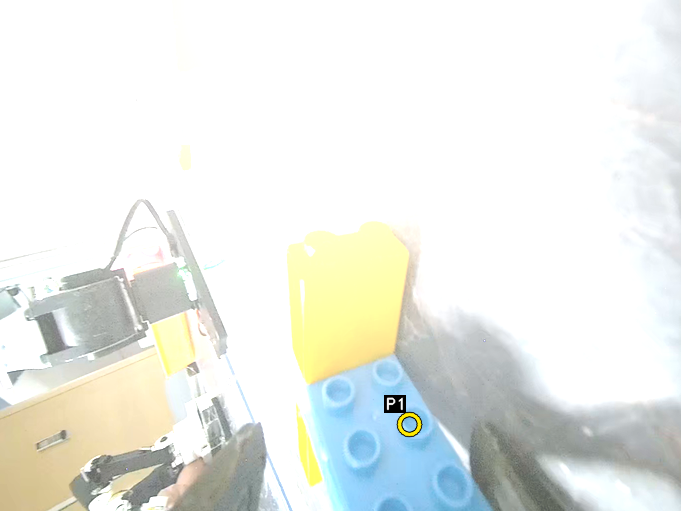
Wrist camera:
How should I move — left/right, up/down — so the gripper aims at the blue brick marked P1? right: 1.0 centimeters, then up: 0.4 centimeters
